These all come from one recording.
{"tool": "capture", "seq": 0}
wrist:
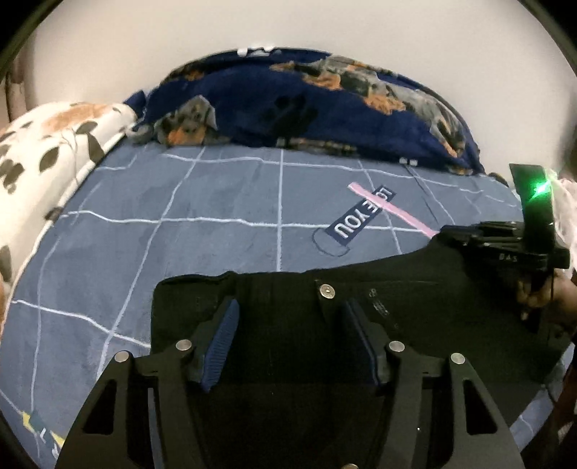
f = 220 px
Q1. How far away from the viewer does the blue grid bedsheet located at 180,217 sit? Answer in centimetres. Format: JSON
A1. {"value_cm": 20.4}

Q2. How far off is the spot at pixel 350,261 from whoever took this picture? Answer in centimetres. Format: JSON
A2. {"value_cm": 19.6}

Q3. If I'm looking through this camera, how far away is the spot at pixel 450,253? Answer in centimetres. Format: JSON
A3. {"value_cm": 20.1}

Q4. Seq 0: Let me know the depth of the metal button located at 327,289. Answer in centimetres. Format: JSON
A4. {"value_cm": 13.3}

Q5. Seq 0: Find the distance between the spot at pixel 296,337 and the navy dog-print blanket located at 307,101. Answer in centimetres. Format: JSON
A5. {"value_cm": 31.0}

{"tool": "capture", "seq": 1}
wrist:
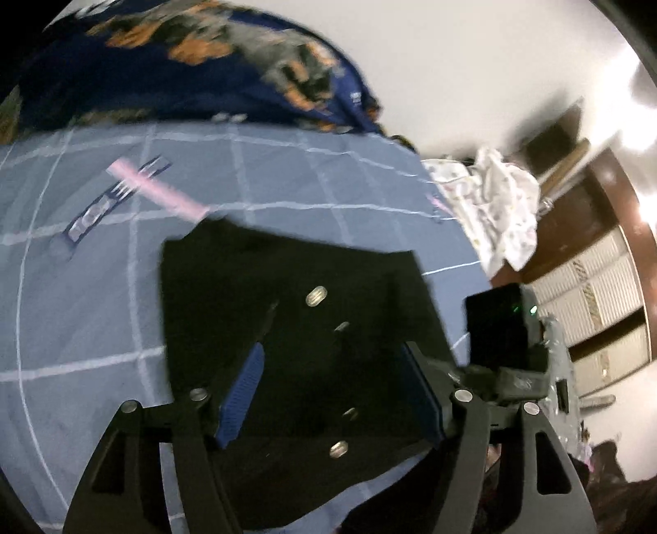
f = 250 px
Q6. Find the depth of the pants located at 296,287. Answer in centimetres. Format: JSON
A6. {"value_cm": 23.4}

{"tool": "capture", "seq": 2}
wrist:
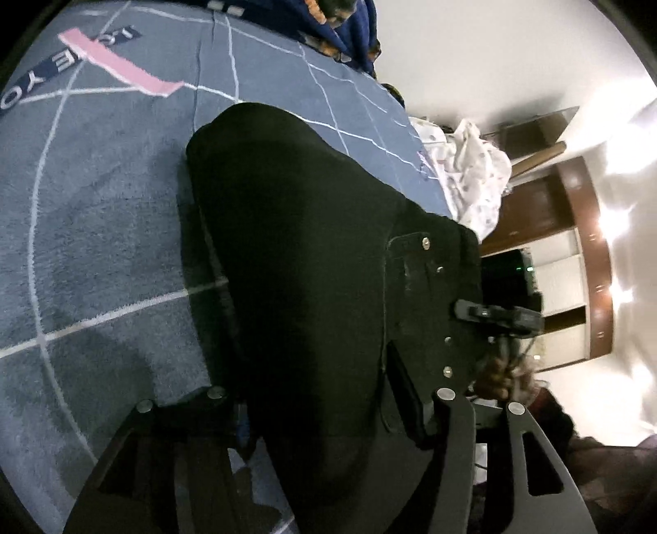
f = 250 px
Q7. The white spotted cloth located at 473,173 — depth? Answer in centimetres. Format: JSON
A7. {"value_cm": 90.4}

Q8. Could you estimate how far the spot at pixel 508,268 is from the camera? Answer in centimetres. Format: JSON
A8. {"value_cm": 26.7}

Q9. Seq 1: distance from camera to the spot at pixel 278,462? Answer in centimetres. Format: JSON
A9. {"value_cm": 15.8}

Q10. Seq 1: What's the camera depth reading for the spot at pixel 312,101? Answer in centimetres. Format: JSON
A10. {"value_cm": 33.9}

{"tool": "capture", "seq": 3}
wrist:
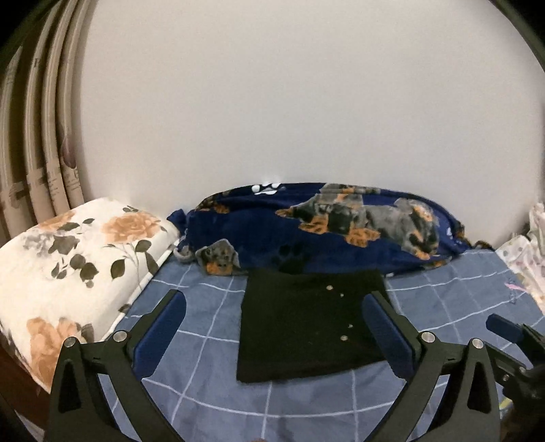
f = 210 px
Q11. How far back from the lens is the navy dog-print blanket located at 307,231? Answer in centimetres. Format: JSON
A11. {"value_cm": 44.2}

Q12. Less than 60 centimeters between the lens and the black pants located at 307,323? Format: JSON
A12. {"value": true}

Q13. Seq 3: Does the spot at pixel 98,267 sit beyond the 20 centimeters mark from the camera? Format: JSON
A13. {"value": true}

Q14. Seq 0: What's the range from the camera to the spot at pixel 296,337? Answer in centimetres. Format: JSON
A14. {"value_cm": 11.4}

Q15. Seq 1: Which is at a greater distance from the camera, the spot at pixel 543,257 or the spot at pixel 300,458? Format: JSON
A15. {"value": "spot at pixel 543,257"}

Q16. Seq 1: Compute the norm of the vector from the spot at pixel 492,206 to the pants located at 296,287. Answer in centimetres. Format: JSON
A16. {"value_cm": 106.6}

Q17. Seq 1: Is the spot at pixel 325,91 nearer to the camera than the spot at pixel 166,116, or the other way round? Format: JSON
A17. {"value": "spot at pixel 166,116"}

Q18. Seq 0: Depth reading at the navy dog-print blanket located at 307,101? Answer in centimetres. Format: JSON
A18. {"value_cm": 27.9}

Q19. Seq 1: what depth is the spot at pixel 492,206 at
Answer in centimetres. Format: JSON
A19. {"value_cm": 91.9}

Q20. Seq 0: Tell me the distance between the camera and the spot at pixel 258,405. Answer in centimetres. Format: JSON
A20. {"value_cm": 8.6}

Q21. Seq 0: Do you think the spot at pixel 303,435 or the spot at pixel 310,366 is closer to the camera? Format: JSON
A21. {"value": "spot at pixel 303,435"}

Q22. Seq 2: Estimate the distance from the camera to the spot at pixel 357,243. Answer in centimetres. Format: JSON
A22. {"value_cm": 11.3}

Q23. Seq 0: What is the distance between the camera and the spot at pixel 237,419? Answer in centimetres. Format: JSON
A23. {"value_cm": 7.9}

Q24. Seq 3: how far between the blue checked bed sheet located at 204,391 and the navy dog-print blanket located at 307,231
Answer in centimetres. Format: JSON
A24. {"value_cm": 36.0}

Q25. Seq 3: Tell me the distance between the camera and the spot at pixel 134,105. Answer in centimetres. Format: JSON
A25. {"value_cm": 46.8}

